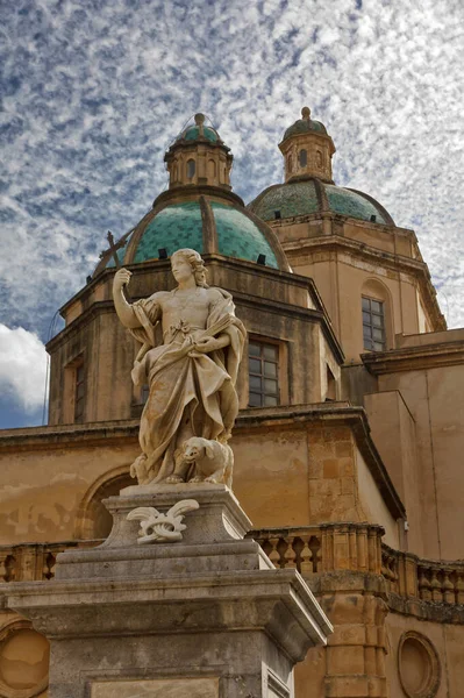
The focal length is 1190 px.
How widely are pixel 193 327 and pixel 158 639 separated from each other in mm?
2903

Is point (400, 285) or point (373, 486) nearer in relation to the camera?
point (373, 486)

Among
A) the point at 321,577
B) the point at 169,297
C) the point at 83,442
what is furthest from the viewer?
the point at 83,442

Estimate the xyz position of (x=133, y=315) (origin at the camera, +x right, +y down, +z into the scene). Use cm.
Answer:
(-90, -30, 1091)

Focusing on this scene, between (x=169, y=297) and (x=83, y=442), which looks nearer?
(x=169, y=297)

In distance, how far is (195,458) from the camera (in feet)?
32.5

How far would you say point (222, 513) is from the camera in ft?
31.4

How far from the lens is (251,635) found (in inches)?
348

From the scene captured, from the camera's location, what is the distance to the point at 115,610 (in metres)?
8.97

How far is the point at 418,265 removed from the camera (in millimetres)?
37375

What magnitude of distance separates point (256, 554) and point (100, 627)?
1.30 metres

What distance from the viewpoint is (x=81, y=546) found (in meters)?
19.7

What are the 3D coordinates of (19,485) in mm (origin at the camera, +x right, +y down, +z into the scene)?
(-4144, 2661, 23266)

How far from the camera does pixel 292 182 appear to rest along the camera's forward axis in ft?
135

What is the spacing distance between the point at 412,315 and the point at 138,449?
15919 millimetres

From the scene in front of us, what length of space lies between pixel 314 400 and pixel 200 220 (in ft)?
18.0

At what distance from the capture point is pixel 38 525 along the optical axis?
22.9m

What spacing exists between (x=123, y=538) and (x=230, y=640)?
1.30 meters

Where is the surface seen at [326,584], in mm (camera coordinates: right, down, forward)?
(1475, 3687, 18703)

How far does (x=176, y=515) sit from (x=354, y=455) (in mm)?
12497

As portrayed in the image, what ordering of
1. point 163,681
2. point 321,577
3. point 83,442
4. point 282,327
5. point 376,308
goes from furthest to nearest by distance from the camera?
point 376,308
point 282,327
point 83,442
point 321,577
point 163,681

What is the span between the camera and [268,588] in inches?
341

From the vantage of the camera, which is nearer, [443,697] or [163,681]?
[163,681]
